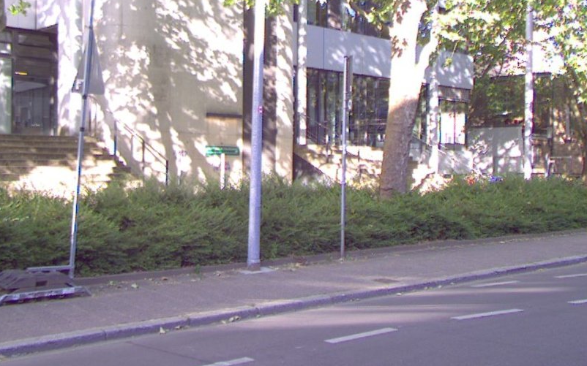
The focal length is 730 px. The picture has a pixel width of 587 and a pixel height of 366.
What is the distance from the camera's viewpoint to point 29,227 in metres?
8.70

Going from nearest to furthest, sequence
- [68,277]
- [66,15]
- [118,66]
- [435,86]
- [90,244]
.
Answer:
[68,277], [90,244], [118,66], [66,15], [435,86]

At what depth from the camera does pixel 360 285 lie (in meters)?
9.66

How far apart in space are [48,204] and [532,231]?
11050 millimetres

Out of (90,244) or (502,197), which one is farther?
(502,197)

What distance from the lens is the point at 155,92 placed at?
1894cm

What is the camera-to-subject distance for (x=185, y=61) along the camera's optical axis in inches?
770

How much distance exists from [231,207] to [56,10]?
470 inches

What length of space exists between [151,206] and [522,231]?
928 centimetres

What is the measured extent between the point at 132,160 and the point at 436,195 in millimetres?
8197

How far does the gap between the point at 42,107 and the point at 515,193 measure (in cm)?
1531

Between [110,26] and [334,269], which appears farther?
[110,26]

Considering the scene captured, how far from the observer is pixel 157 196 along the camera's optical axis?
443 inches

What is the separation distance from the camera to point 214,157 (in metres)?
20.3

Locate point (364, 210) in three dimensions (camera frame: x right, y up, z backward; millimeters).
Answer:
(1247, -458, -13173)

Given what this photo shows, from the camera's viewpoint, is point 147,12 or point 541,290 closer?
point 541,290

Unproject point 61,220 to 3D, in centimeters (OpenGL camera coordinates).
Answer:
(-293, -45, -896)

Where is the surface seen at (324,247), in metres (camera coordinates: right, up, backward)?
(0.49, -1.01, -11.94)

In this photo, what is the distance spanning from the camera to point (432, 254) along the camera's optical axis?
498 inches

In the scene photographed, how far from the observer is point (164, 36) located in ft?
62.5

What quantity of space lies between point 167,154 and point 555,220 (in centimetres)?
972

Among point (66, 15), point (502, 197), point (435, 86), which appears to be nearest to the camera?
point (502, 197)

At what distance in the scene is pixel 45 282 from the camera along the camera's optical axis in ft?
26.0
